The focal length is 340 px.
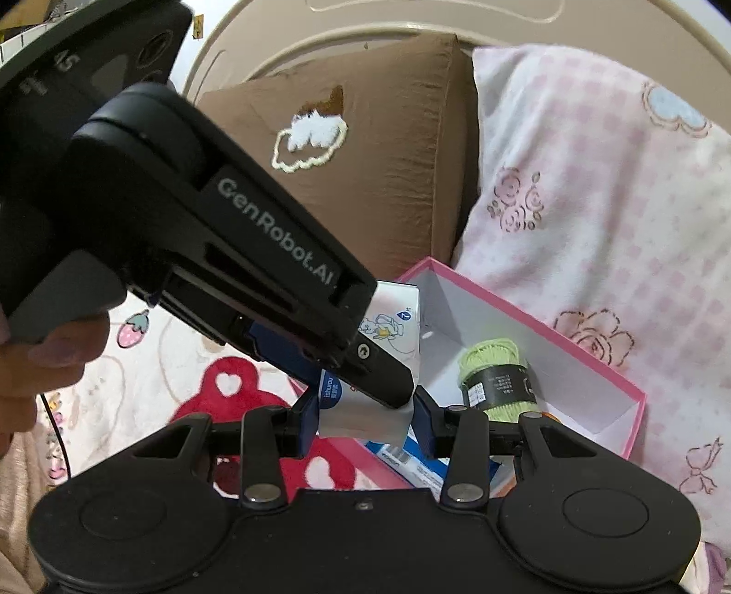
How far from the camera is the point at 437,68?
32.5cm

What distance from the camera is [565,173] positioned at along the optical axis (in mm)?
267

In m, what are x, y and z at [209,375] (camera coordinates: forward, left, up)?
(0.407, 0.205, -0.101)

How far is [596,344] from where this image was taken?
294 mm

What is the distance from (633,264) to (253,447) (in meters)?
0.339

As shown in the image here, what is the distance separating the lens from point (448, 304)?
397 mm

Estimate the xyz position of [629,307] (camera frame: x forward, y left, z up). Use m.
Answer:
(0.263, -0.259, -0.006)

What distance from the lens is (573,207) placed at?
0.275m

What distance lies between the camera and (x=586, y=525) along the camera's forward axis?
4.0 cm

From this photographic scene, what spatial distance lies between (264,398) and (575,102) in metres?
0.459

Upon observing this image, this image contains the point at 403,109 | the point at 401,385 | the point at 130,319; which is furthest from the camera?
the point at 130,319

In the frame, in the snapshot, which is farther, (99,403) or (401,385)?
(99,403)

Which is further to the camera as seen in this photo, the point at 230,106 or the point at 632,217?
the point at 230,106

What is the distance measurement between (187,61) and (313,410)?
1231 mm

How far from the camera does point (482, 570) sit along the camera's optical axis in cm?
3.7

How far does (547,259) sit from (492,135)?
15.2 cm

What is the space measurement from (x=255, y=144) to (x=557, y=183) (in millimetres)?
446

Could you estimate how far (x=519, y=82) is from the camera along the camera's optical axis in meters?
0.276

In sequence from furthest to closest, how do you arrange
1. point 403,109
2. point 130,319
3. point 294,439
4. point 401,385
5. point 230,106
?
point 230,106 > point 130,319 > point 403,109 > point 401,385 > point 294,439

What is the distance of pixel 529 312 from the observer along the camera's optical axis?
0.341 m

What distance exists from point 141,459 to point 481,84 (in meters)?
0.415

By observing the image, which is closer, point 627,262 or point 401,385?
point 401,385

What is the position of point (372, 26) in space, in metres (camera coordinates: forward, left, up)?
(0.381, -0.012, 0.393)
